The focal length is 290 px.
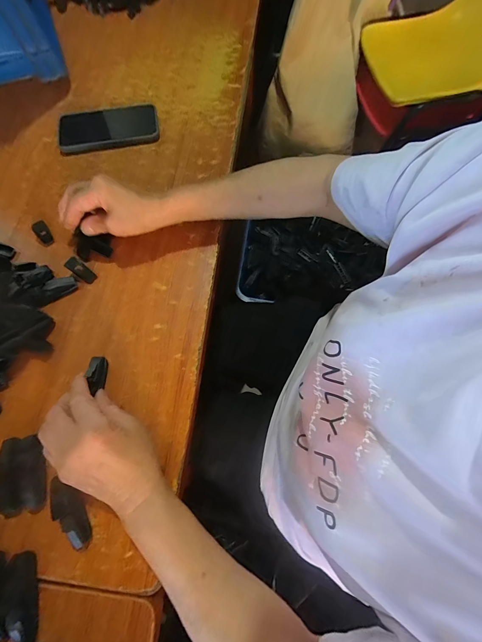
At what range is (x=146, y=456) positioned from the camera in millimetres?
287

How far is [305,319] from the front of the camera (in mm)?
798

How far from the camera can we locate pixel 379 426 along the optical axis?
0.232m

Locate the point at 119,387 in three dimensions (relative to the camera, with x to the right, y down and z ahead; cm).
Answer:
(-14.6, 8.1, 34.4)

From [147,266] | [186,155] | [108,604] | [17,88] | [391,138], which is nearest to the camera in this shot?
[108,604]

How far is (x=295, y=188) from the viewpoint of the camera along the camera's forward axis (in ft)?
1.150

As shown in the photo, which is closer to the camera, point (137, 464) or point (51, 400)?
point (137, 464)

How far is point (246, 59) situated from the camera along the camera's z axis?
0.533 m

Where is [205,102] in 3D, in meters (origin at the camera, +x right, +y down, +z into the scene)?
(-0.062, -0.390, 0.509)

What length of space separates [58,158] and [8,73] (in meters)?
0.166

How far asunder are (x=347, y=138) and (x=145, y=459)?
1.195m

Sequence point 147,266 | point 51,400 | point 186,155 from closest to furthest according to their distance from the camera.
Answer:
point 51,400, point 147,266, point 186,155

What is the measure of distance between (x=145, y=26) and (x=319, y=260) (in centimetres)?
62.1

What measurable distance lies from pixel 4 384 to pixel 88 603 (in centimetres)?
25.2

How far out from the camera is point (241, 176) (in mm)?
357

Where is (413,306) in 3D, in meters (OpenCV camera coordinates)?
(0.137, -0.012, 0.227)

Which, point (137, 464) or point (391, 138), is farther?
point (391, 138)

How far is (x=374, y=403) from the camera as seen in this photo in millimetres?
243

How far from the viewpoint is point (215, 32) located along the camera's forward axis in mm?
547

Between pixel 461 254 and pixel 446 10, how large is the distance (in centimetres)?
143.0

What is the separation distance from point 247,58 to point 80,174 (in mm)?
382

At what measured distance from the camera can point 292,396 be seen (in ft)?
1.222
